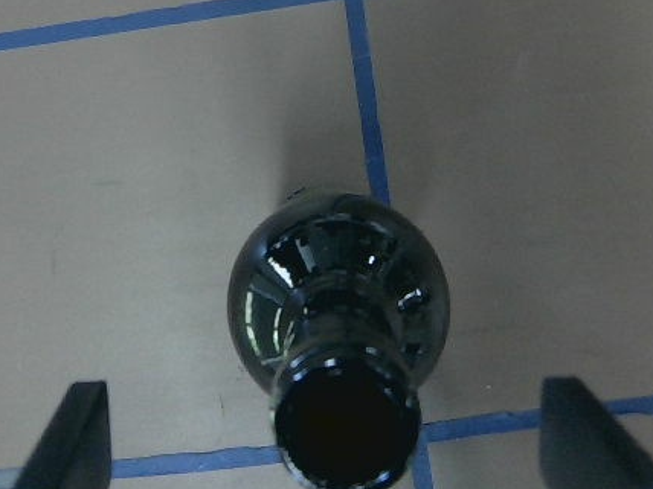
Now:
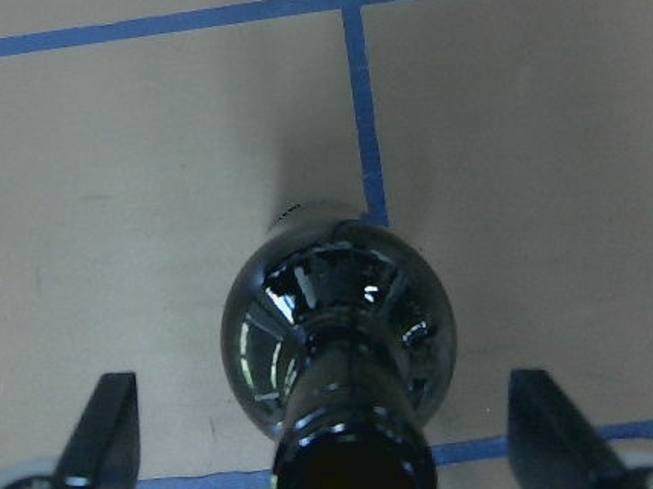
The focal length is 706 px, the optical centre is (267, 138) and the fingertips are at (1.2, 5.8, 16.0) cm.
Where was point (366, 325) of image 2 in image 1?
[363, 288]
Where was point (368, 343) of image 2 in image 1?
[364, 306]
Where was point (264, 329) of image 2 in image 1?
[266, 296]
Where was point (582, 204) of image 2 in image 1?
[581, 187]
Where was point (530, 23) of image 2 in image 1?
[530, 10]
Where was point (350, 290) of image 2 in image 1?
[348, 256]
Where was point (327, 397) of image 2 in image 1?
[321, 339]
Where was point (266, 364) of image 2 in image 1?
[268, 329]
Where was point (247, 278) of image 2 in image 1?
[251, 250]
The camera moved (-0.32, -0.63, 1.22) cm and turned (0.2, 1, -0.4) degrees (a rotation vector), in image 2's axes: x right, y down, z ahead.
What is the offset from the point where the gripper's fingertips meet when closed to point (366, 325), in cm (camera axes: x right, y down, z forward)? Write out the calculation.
In image 1: (363, 288)
Lens distortion: small
Corrected for the turn = (363, 288) rotated by (-0.2, -1, 0.4) degrees = (349, 291)
Parallax in y = 291 - 325 = -34 px
Pixels from centre = 291 - 138 = 153 px
Depth = (focal length * move down - pixels from centre * move ahead) / parallax = (706 * (-0.63) - 153 * 1.22) / (-34) = (-444.78 - 186.66) / (-34) = -631.44 / (-34) = 18.6 cm
Right of the camera = (x - centre x) * depth / focal length = (366 - 267) * 18.6 / 706 = 2.6 cm
Down from the camera = (y - centre y) * depth / focal length = (325 - 138) * 18.6 / 706 = 4.9 cm
Offset = (right, down, depth) - fingertips = (2.6, 4.9, 18.6) - (1.2, 5.8, 16.0) = (1.4, -0.9, 2.6) cm
Between the fingers? no
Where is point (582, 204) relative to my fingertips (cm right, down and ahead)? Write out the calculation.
In image 1: (581, 187)
Lens distortion: small
Corrected for the turn = (581, 187) rotated by (-0.2, -1, 0.4) degrees = (566, 191)
Parallax in x = 566 - 582 = -16 px
Pixels from centre = 566 - 267 = 299 px
Depth = (focal length * move right - pixels from centre * move ahead) / parallax = (706 * (-0.32) - 299 * 1.22) / (-16) = (-225.92 - 364.78) / (-16) = -590.7 / (-16) = 36.9 cm
Right of the camera = (x - centre x) * depth / focal length = (582 - 267) * 36.9 / 706 = 16.5 cm
Down from the camera = (y - centre y) * depth / focal length = (204 - 138) * 36.9 / 706 = 3.4 cm
Offset = (right, down, depth) - fingertips = (16.5, 3.4, 36.9) - (1.2, 5.8, 16.0) = (15.3, -2.4, 20.9) cm
Between the fingers? no
